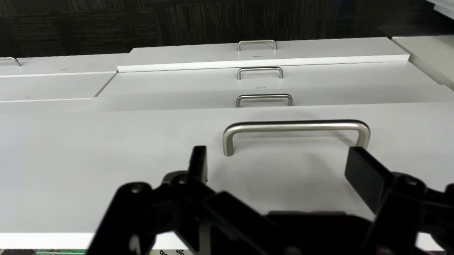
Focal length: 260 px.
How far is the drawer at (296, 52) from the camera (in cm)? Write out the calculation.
Real size ~ 77.8 cm
Opposite edges: (123, 59), (401, 49)
Apparent size = sqrt((401 - 123)**2 + (59 - 49)**2) = 278 px
Distance = focal length * real size / apparent size = 260 * 77.8 / 278 = 72.8 cm
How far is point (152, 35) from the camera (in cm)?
95.3
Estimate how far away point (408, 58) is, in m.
0.694
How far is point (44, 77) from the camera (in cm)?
73.2
